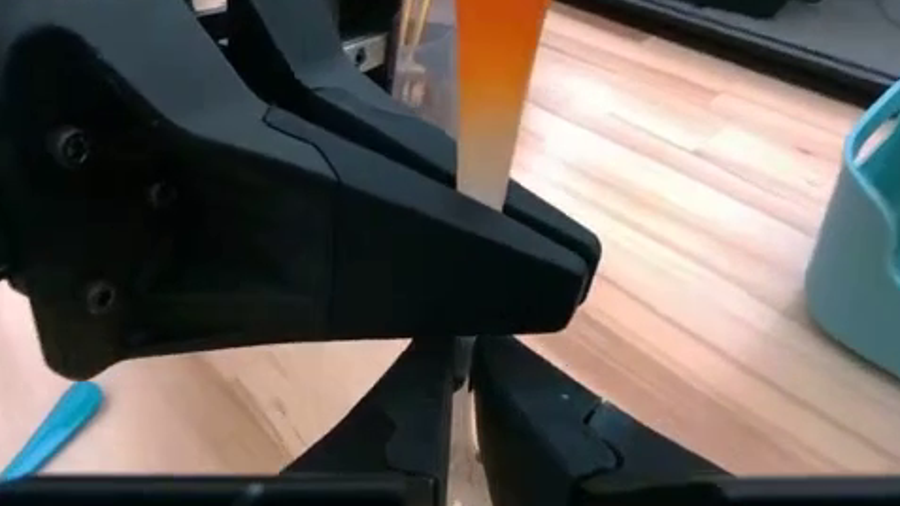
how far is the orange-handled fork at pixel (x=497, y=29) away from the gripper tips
5.6 centimetres
